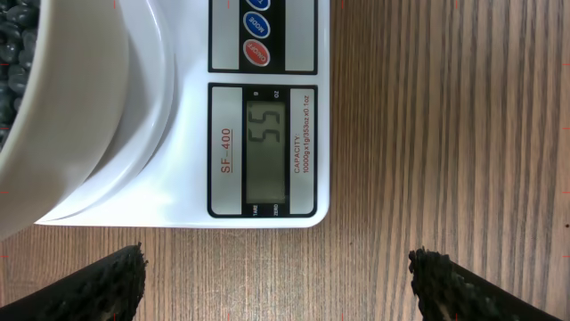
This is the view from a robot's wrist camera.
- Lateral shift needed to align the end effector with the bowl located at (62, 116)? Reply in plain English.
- Close to 5.9 cm to the left.
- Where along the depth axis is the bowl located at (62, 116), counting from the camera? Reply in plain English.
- Estimated at 7.7 cm.
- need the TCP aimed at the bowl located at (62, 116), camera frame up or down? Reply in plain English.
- Up, as the camera sees it.
